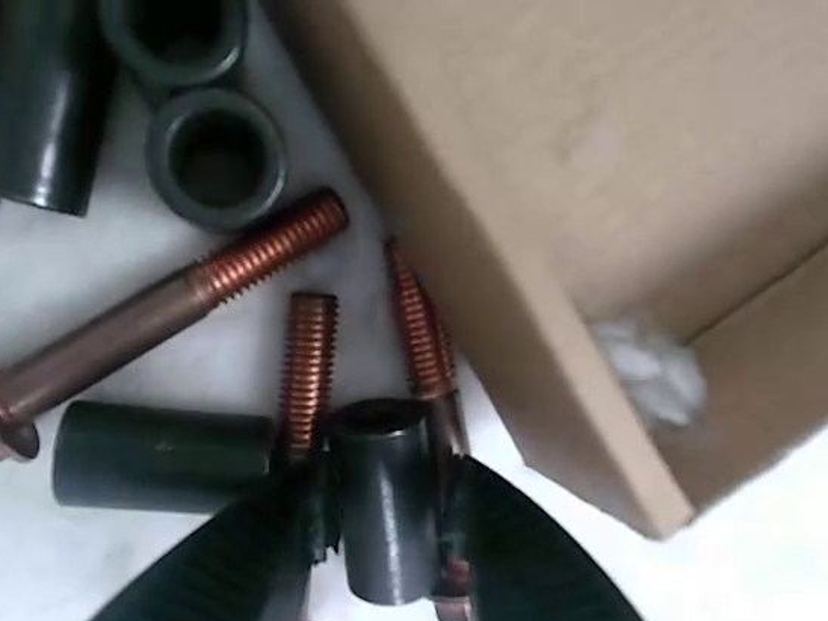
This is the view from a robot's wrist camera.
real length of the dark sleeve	36 mm
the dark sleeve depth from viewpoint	114 mm
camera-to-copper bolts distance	105 mm
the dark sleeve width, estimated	17 mm
